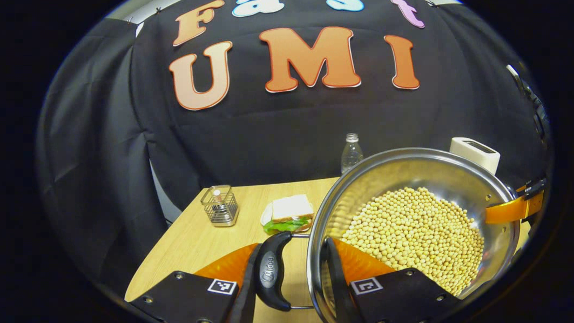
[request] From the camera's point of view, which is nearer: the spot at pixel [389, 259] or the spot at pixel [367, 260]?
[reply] spot at pixel [367, 260]
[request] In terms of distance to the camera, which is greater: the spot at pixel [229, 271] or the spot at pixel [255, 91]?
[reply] spot at pixel [255, 91]
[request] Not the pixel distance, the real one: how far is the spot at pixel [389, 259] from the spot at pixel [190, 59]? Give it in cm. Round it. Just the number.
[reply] 73
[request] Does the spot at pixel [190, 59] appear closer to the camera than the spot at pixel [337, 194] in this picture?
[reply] No.
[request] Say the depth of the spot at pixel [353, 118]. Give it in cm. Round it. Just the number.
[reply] 51
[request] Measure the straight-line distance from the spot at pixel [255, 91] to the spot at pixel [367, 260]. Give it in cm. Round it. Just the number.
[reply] 54
